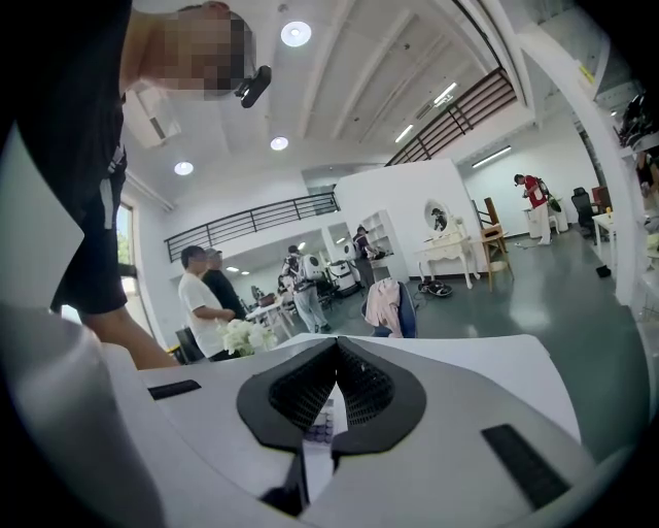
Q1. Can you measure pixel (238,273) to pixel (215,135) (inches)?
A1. 187.7 in

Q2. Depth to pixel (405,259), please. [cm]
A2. 353.2 cm

